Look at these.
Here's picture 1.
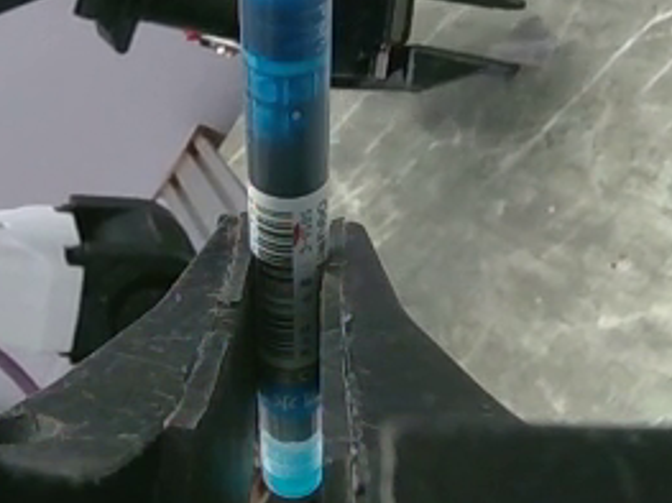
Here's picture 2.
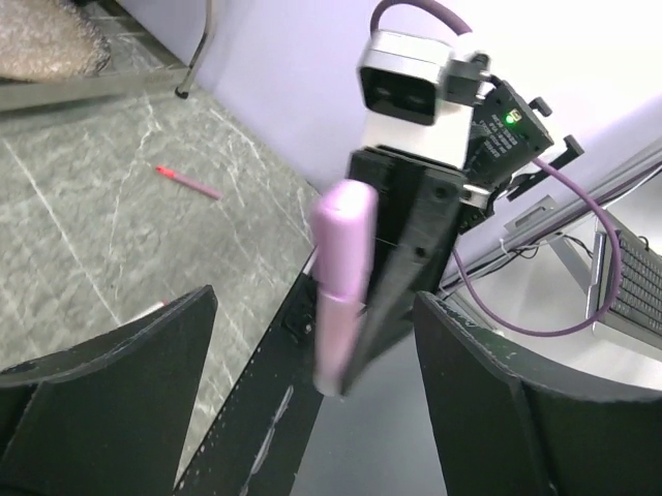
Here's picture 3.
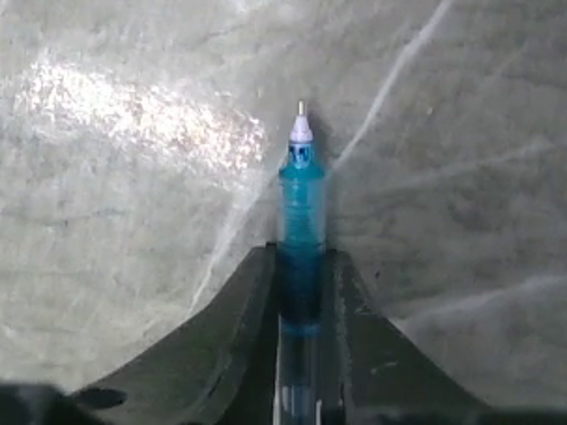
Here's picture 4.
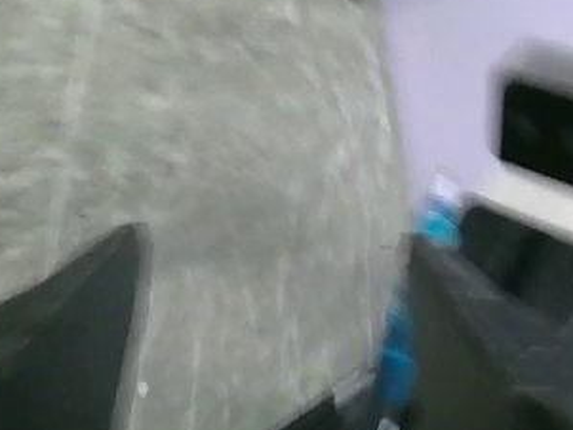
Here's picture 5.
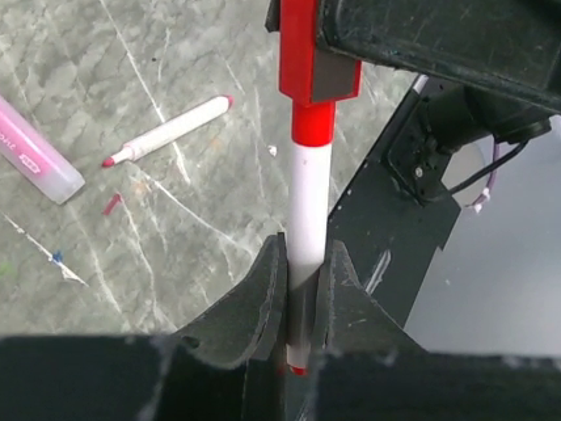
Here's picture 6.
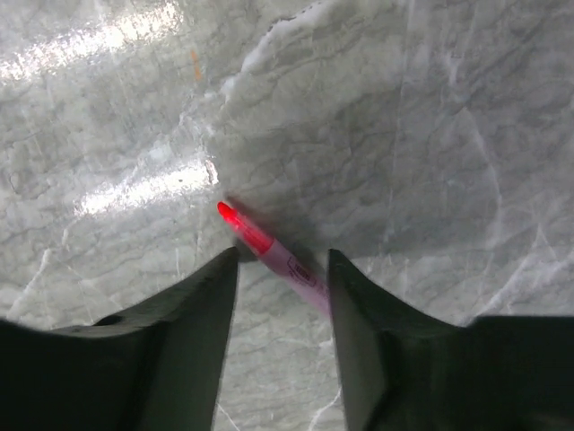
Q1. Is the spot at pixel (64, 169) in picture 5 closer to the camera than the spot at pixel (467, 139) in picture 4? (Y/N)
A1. Y

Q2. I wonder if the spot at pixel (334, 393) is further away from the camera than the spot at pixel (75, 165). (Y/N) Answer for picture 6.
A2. Y

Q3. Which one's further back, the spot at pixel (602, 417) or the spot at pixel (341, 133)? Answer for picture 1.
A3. spot at pixel (341, 133)

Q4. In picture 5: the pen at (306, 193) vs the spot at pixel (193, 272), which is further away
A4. spot at pixel (193, 272)

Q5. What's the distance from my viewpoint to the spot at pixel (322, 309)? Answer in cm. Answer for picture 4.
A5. 63

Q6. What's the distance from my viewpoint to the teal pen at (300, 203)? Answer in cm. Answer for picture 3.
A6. 14

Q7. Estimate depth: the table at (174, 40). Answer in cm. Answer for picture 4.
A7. 51

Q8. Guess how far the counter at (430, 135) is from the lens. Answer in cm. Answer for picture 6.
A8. 13

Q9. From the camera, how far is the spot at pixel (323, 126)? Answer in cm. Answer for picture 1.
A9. 12

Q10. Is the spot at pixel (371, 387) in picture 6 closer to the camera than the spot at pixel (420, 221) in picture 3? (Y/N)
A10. Y

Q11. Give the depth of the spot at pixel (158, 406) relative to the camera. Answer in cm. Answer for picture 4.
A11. 47

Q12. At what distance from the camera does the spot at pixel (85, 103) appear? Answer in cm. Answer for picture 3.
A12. 15

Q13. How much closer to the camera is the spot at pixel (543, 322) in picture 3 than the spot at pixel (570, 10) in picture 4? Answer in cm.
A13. 58

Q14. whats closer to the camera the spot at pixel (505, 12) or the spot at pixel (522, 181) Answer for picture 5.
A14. spot at pixel (505, 12)

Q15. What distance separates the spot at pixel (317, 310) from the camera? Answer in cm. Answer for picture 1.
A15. 11

